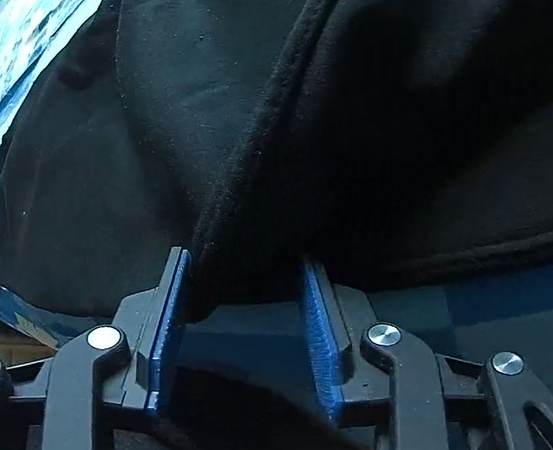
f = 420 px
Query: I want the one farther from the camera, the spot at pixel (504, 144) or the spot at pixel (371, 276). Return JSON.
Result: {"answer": "spot at pixel (371, 276)"}
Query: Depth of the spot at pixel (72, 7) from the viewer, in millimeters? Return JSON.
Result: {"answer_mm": 360}
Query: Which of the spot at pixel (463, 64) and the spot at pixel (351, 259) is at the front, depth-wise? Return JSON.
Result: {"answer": "spot at pixel (463, 64)"}
